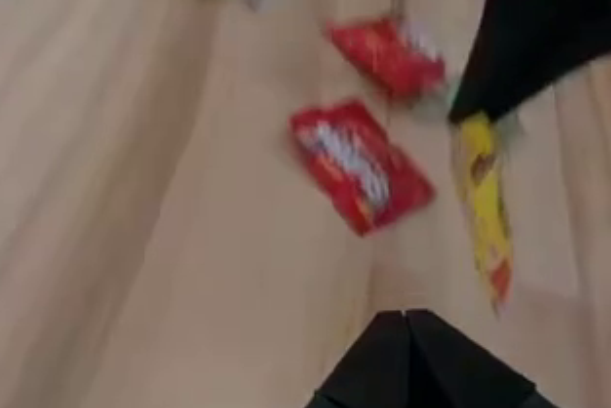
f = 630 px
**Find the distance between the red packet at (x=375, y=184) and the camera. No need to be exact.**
0.35 m

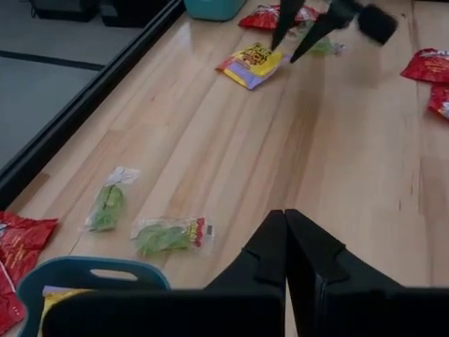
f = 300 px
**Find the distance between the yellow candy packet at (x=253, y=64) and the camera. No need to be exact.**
0.41 m

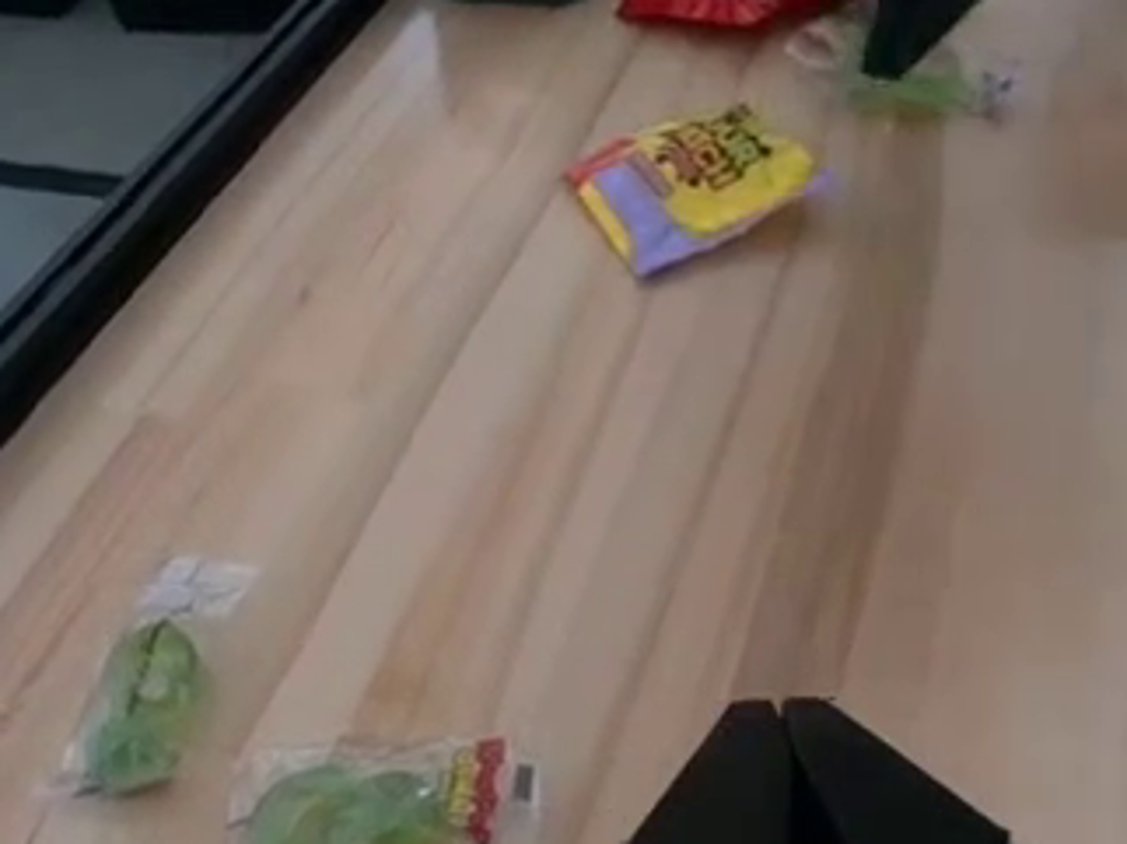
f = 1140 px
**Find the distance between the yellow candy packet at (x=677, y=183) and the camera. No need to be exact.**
0.40 m

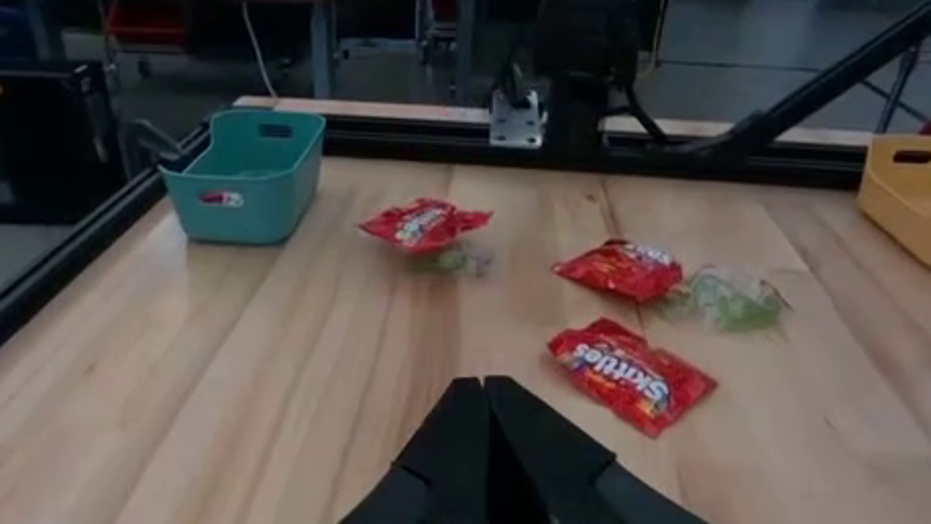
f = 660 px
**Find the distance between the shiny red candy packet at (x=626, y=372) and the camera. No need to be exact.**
0.37 m

